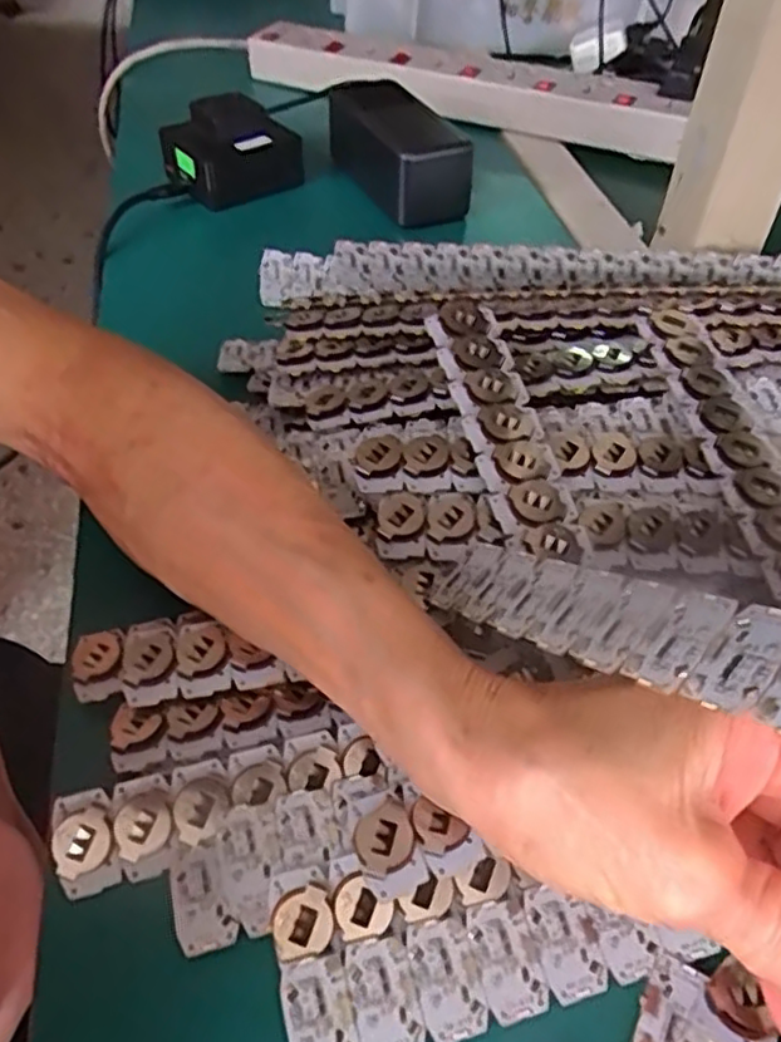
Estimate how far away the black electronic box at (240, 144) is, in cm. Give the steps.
Edges: (160, 149), (302, 149)
Actual size ≈ 9.8 cm
Apparent size = 302 − 160 = 142 px
Focal length ≈ 790 px
Distance = focal length × actual size / apparent size = 790 × 9.8 / 142 = 54.5 cm
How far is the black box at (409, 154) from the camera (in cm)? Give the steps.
Edges: (332, 87), (465, 217)
Actual size ≈ 12.8 cm
Apparent size = √((465 − 332)² + (217 − 87)²) = 186 px
Distance = focal length × actual size / apparent size = 790 × 12.8 / 186 = 54.4 cm
